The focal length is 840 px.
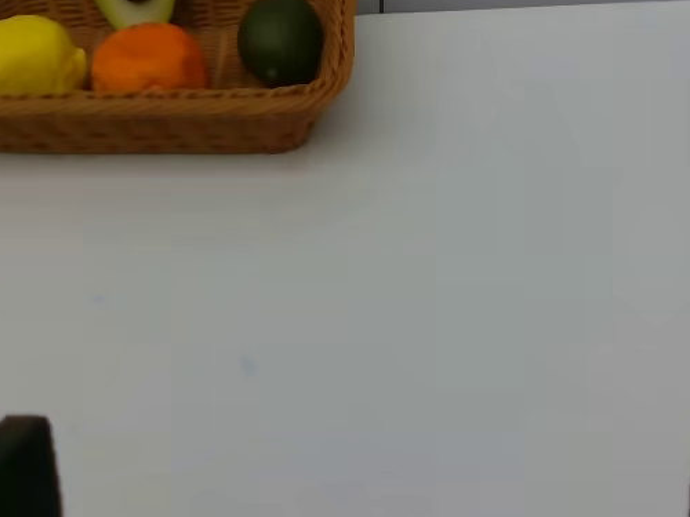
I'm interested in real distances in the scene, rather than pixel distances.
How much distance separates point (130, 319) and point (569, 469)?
240 mm

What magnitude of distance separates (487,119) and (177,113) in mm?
210

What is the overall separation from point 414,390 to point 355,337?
0.04m

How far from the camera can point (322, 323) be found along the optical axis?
17.96 inches

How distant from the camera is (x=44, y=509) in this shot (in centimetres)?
11.6

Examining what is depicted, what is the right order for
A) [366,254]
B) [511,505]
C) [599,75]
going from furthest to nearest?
1. [599,75]
2. [366,254]
3. [511,505]

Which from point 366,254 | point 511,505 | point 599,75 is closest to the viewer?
point 511,505

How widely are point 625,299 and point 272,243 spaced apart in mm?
202

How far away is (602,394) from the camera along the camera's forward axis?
1.389 ft

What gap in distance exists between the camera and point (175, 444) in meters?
0.41

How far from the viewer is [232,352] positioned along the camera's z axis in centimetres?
44.4

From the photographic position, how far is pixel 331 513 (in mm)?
387

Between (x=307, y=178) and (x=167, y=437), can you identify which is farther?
(x=307, y=178)

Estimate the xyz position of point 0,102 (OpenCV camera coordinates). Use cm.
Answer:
(-20.3, -9.2, 50.0)

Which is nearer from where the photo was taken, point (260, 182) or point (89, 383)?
point (89, 383)

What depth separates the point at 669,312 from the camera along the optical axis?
45.6 centimetres

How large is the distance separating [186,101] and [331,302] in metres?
0.15

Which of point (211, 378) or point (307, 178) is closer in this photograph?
point (211, 378)

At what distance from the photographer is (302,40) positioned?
0.55 metres

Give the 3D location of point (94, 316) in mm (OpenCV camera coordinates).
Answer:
(-137, 32, 465)

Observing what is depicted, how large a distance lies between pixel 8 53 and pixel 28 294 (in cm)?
16.3

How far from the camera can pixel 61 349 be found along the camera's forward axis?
1.478 ft

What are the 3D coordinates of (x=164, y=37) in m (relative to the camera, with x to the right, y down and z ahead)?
(-0.116, -0.142, 0.541)
